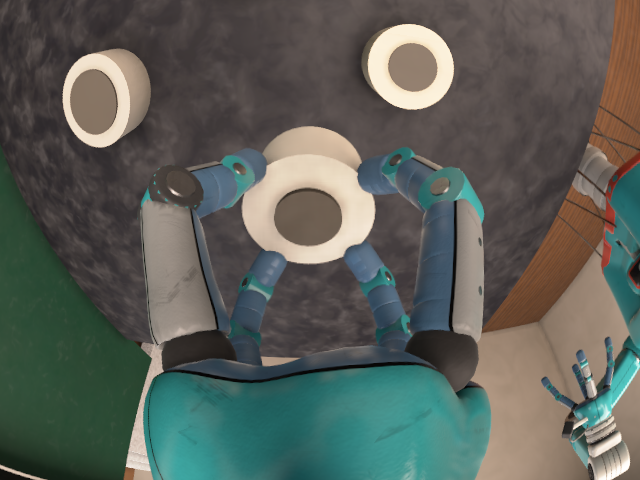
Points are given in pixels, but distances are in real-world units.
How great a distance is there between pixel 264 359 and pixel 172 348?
2405 millimetres

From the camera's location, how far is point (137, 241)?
442 mm

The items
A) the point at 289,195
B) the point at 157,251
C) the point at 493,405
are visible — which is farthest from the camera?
the point at 493,405

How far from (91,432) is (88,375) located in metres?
0.193

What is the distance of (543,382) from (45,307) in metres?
1.125

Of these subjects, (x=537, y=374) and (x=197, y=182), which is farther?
(x=537, y=374)

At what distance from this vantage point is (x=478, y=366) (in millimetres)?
2005

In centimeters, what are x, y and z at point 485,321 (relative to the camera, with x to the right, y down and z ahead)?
(48.2, 23.7, 65.5)

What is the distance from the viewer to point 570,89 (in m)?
0.240

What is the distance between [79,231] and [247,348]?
1.948 feet

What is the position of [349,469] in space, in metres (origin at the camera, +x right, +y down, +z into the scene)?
(0.003, 0.026, 0.023)

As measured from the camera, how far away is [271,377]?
36 mm

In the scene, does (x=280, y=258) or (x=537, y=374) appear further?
(x=537, y=374)

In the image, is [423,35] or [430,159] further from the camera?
[430,159]

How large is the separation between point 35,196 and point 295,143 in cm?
67.4

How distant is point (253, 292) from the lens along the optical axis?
126 mm

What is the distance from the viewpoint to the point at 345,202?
4.52 inches

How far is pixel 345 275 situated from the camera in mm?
502

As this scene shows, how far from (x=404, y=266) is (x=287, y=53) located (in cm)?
40.3

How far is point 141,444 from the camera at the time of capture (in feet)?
2.659

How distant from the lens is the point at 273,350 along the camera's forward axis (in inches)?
28.35

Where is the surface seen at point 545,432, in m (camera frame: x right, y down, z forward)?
(2.042, 1.743, 1.354)

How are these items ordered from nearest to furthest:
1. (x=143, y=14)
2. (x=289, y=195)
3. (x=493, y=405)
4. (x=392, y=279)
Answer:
(x=289, y=195) < (x=392, y=279) < (x=143, y=14) < (x=493, y=405)
